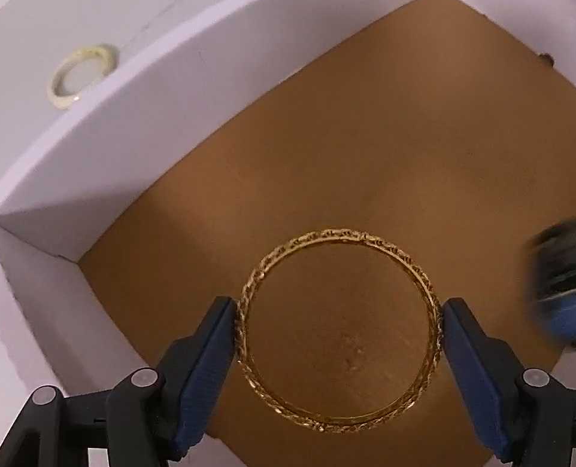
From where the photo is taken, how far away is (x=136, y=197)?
24.8cm

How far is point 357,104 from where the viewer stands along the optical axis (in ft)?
0.89

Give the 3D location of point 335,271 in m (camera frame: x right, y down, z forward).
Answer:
(0.029, 0.023, 0.226)

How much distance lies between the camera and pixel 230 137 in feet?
0.86

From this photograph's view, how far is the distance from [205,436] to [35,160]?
180 millimetres

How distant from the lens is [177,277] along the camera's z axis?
23.3 cm

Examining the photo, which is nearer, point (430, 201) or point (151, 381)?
point (151, 381)

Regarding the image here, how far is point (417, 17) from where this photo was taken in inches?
12.01

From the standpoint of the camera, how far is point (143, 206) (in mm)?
248

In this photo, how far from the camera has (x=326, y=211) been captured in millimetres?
243

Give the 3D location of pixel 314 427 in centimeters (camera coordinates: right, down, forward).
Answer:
(0.7, 6.9, 11.9)

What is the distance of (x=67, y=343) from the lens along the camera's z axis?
0.497 ft

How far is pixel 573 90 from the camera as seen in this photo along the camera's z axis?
27.7 centimetres

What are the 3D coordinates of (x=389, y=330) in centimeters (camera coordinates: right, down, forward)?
(6.0, 5.9, 21.3)

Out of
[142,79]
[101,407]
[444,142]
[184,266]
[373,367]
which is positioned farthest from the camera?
[444,142]

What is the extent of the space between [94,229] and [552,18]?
44.3 cm

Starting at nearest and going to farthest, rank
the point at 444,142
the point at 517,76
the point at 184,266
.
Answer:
the point at 184,266
the point at 444,142
the point at 517,76

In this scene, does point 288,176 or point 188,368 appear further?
point 288,176

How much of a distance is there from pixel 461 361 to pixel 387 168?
0.18 m

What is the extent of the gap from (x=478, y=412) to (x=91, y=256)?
0.25 m

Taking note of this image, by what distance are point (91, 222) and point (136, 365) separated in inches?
3.79

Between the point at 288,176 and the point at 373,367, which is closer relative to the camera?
the point at 373,367

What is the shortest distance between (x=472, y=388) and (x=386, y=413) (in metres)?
0.05
